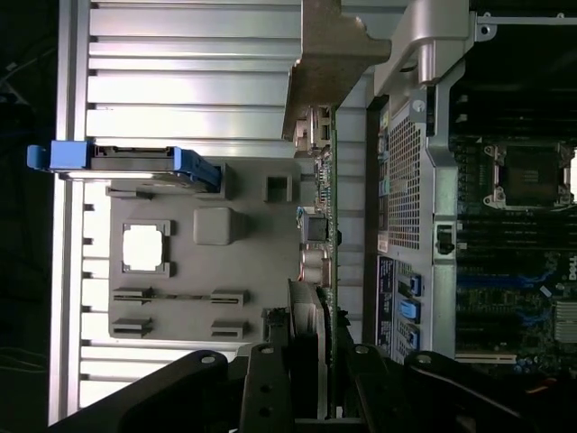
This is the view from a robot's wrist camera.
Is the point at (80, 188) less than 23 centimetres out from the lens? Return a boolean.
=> false
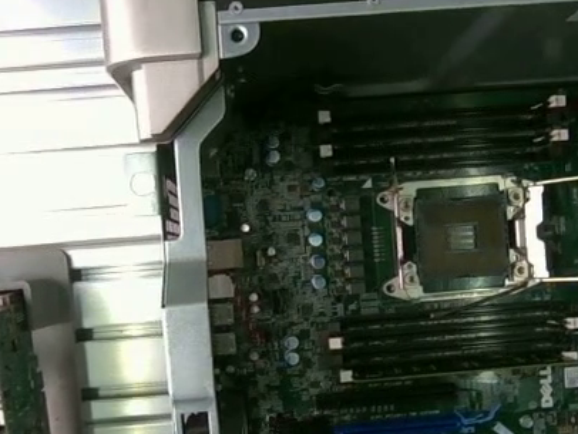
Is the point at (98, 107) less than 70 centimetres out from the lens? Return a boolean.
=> true
